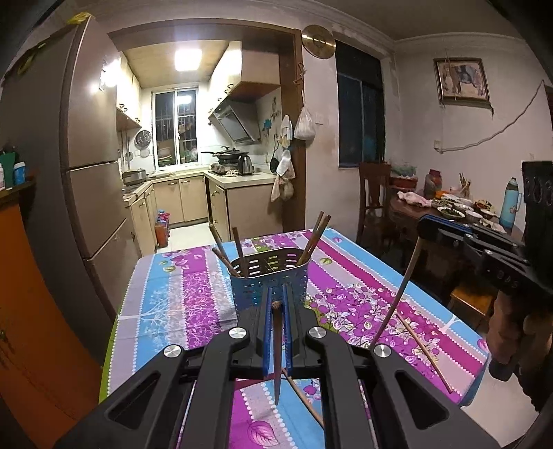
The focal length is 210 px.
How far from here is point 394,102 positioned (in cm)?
183.0

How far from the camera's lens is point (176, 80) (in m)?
2.409

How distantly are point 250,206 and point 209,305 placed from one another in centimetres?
144.7

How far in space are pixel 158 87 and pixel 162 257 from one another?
11.192 feet

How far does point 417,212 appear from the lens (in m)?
1.082

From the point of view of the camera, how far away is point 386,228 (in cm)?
180.4

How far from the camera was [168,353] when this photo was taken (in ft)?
0.208

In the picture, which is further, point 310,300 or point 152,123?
point 152,123

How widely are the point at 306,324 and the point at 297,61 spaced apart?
1.822m

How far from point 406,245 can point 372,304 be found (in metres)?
1.719

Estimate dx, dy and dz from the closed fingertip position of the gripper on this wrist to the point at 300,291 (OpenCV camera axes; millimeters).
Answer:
(48, 73, 268)

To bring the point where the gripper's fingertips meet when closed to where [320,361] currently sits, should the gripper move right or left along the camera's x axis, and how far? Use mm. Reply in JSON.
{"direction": "right", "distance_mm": 17}

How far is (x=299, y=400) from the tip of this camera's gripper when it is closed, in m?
0.260

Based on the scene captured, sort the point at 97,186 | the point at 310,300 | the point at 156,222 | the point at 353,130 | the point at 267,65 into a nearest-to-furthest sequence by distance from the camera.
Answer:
1. the point at 310,300
2. the point at 97,186
3. the point at 267,65
4. the point at 353,130
5. the point at 156,222

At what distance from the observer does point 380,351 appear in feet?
0.207

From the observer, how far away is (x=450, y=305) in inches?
32.28

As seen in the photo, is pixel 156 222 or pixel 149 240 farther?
pixel 156 222

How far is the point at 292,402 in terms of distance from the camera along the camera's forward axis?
255mm

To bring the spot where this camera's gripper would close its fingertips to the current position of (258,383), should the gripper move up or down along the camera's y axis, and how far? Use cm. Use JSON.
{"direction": "down", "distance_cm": 21.0}

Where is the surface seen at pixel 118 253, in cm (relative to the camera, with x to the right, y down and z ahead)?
(-80.1, 9.2, 86.5)

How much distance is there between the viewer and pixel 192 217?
3.085 metres

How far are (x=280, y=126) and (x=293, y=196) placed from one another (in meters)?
0.664

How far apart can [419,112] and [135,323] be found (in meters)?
2.754

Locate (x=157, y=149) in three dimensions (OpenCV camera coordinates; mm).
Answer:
(-1949, -1421, 2921)

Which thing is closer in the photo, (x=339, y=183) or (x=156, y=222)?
(x=339, y=183)

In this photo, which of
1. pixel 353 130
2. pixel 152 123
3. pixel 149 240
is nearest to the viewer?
pixel 353 130

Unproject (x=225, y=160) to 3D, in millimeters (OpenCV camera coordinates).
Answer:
(-562, -847, 2248)
